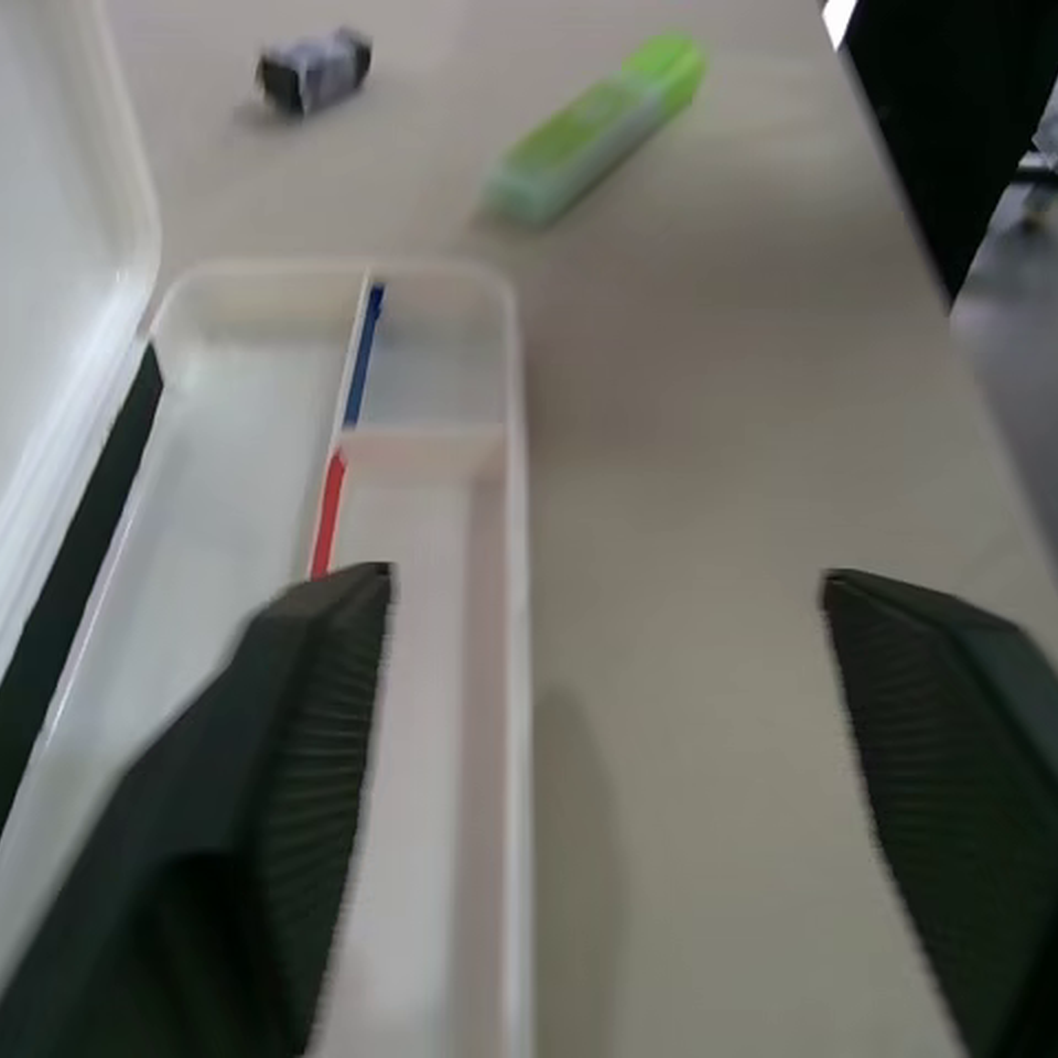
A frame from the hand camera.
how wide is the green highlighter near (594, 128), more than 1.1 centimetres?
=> yes
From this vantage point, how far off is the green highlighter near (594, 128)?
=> 28.6 centimetres
